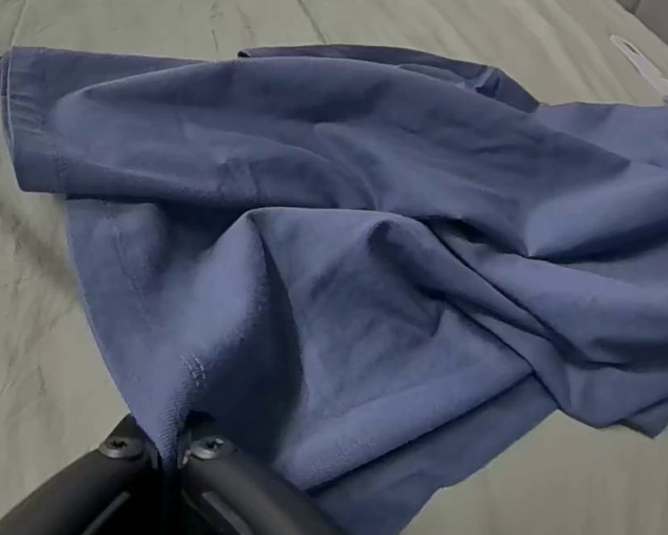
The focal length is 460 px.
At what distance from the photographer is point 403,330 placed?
17.6 centimetres

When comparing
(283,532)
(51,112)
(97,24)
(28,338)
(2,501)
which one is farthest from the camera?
(97,24)

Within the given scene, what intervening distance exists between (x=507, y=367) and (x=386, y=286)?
65mm

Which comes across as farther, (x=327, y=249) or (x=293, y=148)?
(x=293, y=148)

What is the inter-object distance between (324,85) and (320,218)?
0.250 feet

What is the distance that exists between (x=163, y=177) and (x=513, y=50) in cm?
40.9

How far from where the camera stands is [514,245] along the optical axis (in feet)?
0.733

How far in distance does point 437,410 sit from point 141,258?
4.68 inches

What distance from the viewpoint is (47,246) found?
0.162 metres

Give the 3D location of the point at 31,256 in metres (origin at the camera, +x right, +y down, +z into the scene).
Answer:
(-0.118, -0.002, 0.157)

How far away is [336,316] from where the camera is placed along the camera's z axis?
6.45 inches

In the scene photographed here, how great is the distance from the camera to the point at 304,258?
16.3 cm

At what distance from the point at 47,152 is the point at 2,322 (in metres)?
0.074

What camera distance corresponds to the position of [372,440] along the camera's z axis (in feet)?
0.497

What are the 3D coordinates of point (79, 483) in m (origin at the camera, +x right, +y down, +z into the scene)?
(-0.043, 0.042, 0.072)

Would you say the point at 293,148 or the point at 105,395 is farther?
the point at 293,148

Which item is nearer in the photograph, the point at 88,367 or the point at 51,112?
the point at 88,367

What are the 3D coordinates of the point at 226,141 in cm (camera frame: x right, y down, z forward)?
(-4.5, -5.4, 19.1)

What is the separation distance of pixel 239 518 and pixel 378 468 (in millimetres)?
91

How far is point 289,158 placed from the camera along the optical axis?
0.644 ft

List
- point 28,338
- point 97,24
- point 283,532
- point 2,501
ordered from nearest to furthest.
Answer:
1. point 283,532
2. point 2,501
3. point 28,338
4. point 97,24

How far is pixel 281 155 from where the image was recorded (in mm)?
196

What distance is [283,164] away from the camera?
19.4cm
